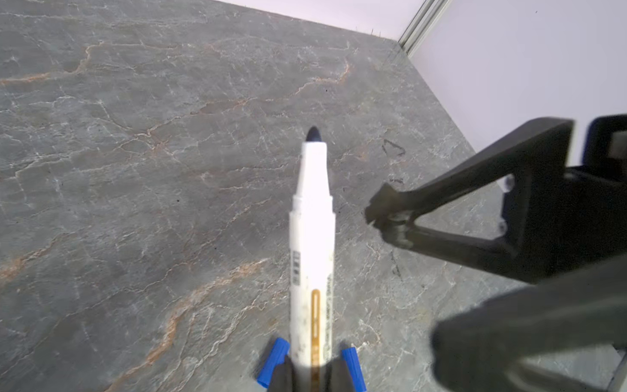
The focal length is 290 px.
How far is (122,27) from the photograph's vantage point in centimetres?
35.0

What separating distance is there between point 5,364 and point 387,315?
0.300m

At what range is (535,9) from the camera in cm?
57.2

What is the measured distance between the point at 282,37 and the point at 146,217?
0.375m

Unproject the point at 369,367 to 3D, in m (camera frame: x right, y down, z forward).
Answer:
(0.052, 0.150, 0.263)

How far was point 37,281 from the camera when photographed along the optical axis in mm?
191

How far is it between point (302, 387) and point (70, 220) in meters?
0.236

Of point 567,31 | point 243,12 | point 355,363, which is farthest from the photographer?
point 567,31

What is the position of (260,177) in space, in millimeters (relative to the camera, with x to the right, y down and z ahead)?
(-60, -18, 324)

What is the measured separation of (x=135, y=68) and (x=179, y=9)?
142mm

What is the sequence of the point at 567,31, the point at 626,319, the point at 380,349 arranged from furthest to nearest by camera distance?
the point at 567,31 > the point at 380,349 > the point at 626,319

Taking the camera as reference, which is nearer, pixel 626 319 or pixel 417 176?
pixel 626 319

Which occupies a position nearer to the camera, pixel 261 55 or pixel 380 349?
pixel 380 349

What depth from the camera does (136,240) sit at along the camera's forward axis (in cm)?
23.3

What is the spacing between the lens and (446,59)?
702mm

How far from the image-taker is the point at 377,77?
0.575 metres

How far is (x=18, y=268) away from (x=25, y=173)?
0.075 metres

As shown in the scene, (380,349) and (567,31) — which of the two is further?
(567,31)

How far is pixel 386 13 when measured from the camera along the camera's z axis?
672 millimetres

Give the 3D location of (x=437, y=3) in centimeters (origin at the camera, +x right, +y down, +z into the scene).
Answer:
(27.7, -40.3, 69.2)

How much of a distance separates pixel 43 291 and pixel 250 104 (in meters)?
0.277

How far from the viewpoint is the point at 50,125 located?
251 millimetres

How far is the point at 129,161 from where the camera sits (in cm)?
26.6
